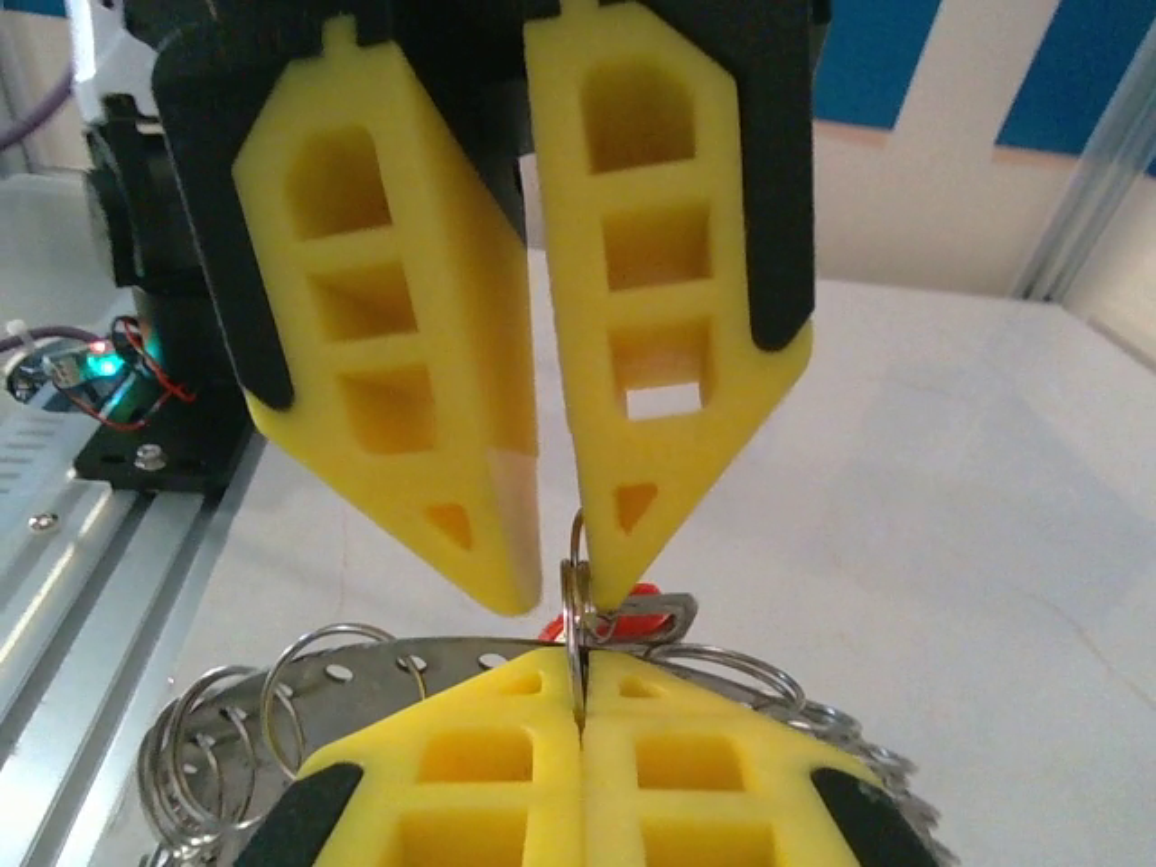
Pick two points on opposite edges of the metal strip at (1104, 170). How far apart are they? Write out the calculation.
Actual size ≈ 5.1 cm
Opposite edges: (1083, 159), (1131, 184)
Size in pixels = sqrt((1131 - 1083)^2 + (184 - 159)^2) = 54 px
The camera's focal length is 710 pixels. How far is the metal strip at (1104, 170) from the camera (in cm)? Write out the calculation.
Depth = focal length * actual size / size in pixels = 710 * 5.1 / 54 = 67.1 cm
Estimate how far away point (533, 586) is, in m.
0.09
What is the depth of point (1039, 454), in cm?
48.0
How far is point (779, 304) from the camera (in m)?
0.07
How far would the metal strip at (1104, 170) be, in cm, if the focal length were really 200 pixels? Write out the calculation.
Depth = focal length * actual size / size in pixels = 200 * 5.1 / 54 = 18.9 cm
